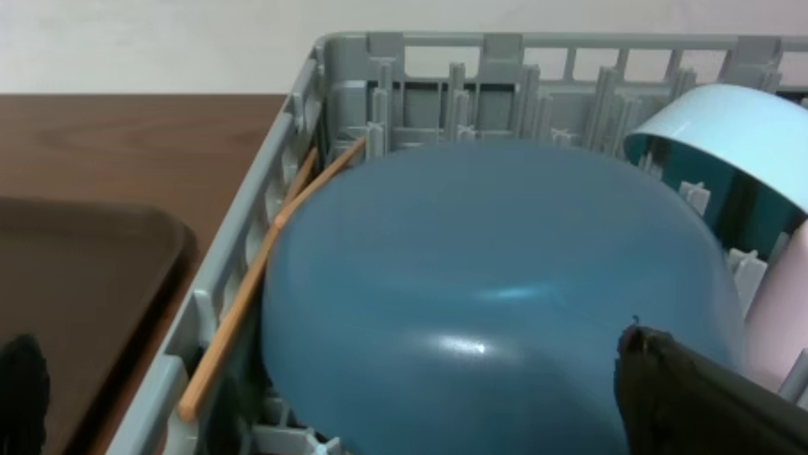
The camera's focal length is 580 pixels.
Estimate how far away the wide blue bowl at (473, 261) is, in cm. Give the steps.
Physical size ≈ 17.2 cm
Opposite edges: (263, 314), (739, 314)
Size in pixels = 739 − 263 = 476 px
Depth = focal length × physical size ÷ size in pixels = 580 × 17.2 ÷ 476 = 21.0 cm
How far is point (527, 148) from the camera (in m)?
0.279
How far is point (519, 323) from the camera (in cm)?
18.2
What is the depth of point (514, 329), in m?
0.181
